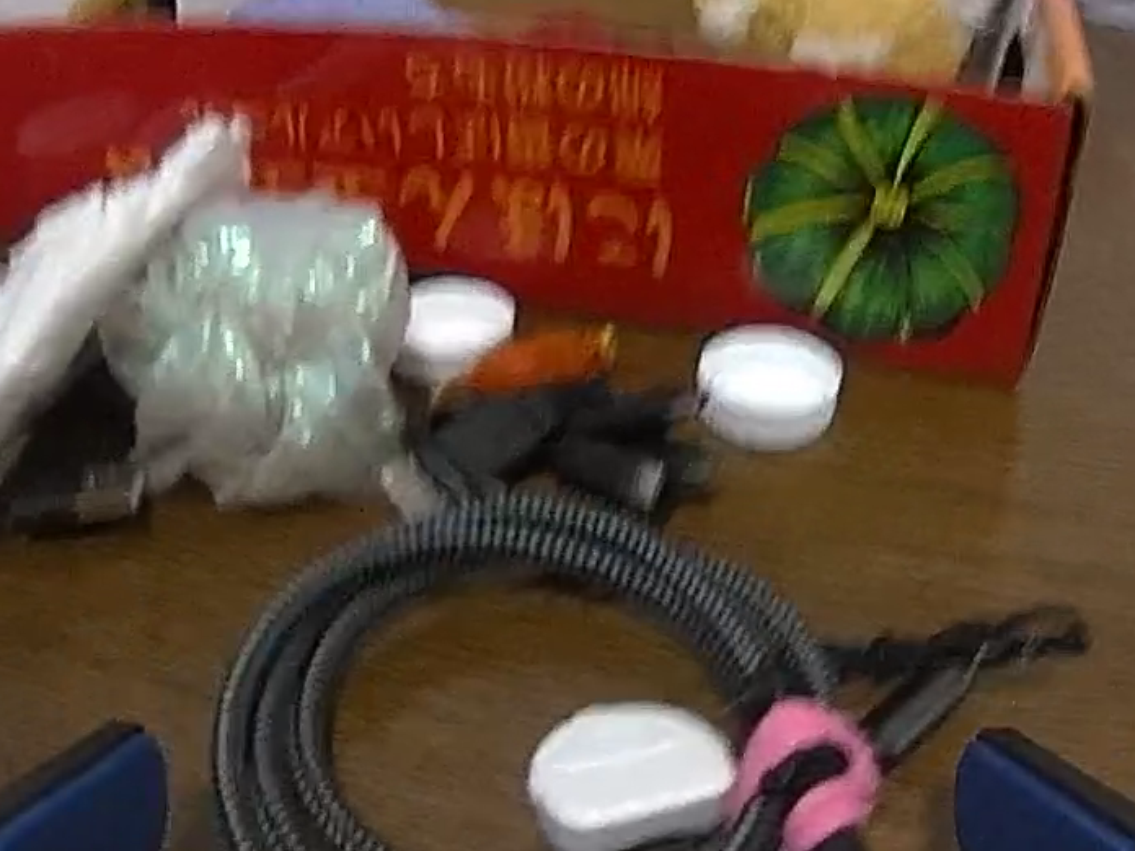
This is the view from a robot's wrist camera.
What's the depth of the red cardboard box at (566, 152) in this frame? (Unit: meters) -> It's roughly 0.263 m from the lens.
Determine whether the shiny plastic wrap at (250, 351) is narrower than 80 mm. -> yep
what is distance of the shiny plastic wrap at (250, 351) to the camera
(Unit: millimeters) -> The camera is 213 mm from the shiny plastic wrap at (250, 351).
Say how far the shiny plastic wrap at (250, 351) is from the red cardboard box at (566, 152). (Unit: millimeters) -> approx 90 mm
